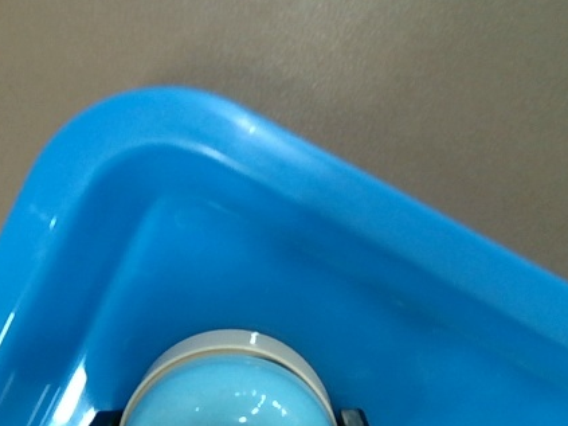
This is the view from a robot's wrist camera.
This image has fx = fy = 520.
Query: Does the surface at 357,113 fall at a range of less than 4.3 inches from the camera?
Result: no
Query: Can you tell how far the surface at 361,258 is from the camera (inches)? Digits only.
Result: 5.5
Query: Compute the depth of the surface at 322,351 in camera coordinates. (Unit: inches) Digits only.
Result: 6.1
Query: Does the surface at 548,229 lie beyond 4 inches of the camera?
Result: yes
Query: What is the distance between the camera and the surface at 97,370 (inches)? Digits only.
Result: 6.0
